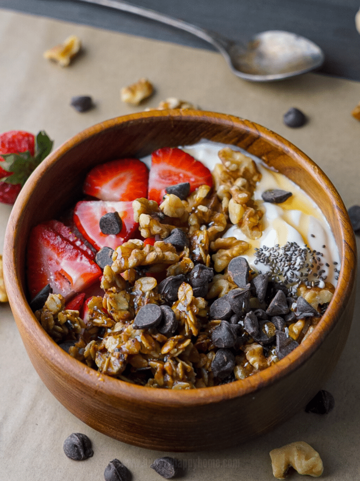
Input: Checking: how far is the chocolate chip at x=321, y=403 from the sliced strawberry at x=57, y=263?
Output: 11.2 cm.
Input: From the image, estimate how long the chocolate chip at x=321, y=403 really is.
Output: 1.2 cm.
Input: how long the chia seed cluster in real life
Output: 3.1 cm.
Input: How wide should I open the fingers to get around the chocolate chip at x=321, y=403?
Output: 0.8 cm.
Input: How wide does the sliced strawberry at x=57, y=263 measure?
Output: 2.8 cm.
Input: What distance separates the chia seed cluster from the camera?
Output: 29.8 cm.
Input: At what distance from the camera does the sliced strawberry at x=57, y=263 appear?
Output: 30.8 cm.
